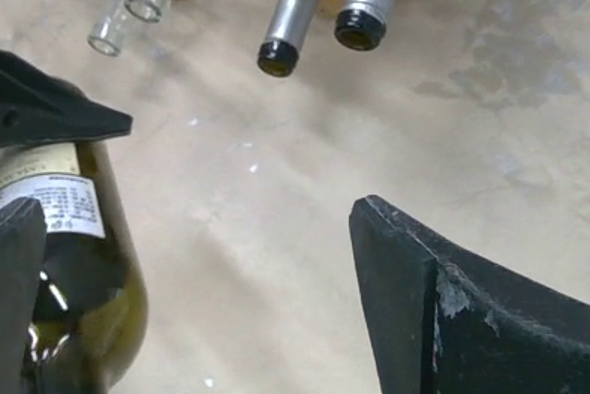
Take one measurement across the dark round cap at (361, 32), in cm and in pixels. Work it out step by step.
Real span ≈ 2.7 cm
Opposite edges: (335, 19), (379, 41)
Span in the image = √((379 - 335)² + (41 - 19)²) = 49 px
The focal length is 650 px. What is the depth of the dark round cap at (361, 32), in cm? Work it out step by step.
Distance = focal length × real span / span in the image = 650 × 2.7 / 49 = 35.8 cm
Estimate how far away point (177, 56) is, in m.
0.595
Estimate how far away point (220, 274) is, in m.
0.490
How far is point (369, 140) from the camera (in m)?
0.502
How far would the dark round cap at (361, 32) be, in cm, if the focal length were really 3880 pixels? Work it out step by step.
Distance = focal length × real span / span in the image = 3880 × 2.7 / 49 = 213.8 cm
